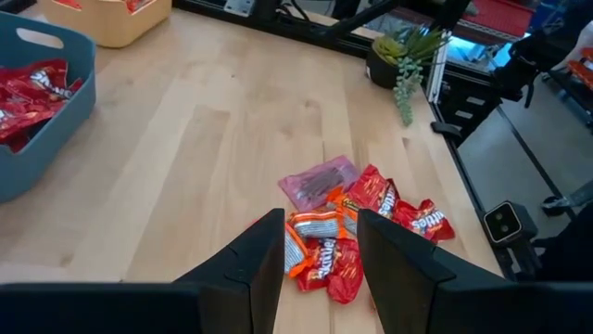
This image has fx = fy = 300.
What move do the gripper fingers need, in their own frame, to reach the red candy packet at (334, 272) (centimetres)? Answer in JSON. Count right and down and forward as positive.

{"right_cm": 2.5, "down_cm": 14.3, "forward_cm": 15.2}

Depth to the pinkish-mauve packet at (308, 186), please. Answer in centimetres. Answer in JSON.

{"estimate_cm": 38.0}

